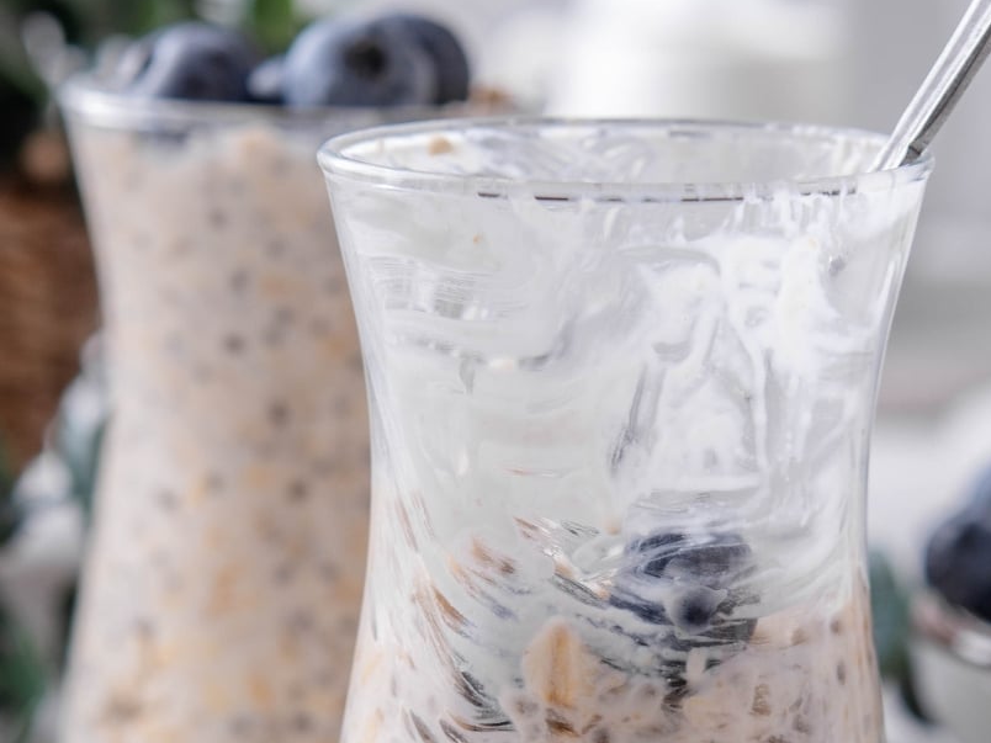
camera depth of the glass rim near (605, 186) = 0.323 m.
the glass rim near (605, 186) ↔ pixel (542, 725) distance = 0.052 m.
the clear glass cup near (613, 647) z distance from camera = 0.334 m.
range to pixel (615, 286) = 0.329 m.
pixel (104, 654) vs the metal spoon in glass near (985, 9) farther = Pixel (104, 654).
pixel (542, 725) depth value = 0.337 m.
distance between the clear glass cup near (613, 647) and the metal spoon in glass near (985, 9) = 0.076 m.
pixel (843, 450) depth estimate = 0.343 m.
